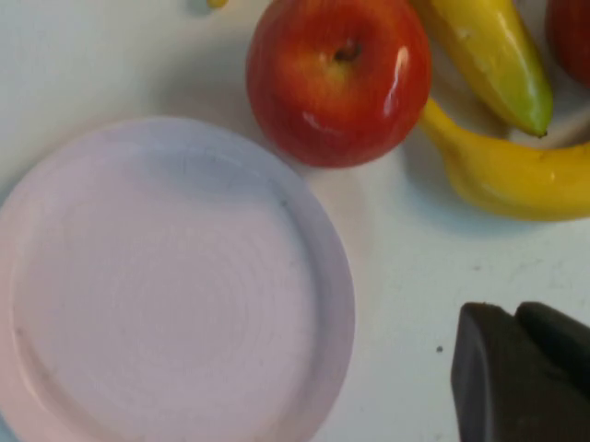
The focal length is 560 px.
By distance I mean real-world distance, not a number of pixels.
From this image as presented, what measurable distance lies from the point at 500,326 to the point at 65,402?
0.861 feet

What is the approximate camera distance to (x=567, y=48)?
264 mm

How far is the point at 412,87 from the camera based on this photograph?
0.742ft

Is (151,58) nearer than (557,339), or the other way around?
(557,339)

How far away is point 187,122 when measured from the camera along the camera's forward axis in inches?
11.31

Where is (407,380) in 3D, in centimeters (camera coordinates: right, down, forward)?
(6.3, 8.1, 30.7)

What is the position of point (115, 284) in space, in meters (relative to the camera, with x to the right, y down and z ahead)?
(-0.093, 0.027, 0.298)

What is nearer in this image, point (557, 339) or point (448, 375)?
point (557, 339)

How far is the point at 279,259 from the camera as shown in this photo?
0.983 feet

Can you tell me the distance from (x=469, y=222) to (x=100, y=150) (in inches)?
7.88

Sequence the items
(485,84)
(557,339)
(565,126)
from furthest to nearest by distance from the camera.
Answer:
(565,126) → (485,84) → (557,339)

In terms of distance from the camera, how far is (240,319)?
30.1 cm

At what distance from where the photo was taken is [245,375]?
0.303 metres

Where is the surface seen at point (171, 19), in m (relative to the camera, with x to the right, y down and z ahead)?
(-0.064, -0.113, 0.297)

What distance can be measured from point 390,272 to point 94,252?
0.520 feet

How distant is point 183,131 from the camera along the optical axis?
0.957ft

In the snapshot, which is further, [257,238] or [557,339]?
[257,238]

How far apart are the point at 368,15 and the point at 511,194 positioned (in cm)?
11.1

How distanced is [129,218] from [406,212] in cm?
14.8

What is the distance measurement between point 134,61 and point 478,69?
17.5 cm

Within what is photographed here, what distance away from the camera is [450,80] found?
0.295 m

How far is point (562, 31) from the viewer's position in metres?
0.263

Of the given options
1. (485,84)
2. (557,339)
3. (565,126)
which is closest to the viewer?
(557,339)
